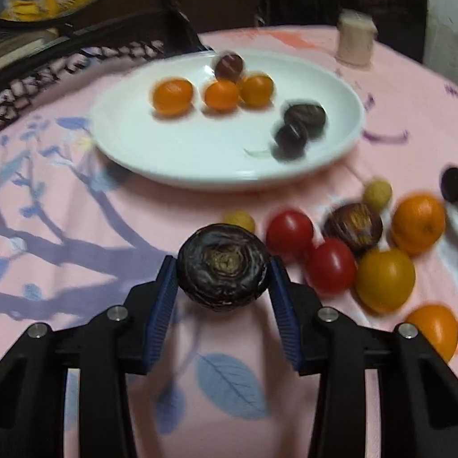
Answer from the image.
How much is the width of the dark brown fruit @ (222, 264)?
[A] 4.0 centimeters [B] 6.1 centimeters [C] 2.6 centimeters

[A] 4.0 centimeters

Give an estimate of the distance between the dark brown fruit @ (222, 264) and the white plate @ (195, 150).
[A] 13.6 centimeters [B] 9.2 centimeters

[A] 13.6 centimeters

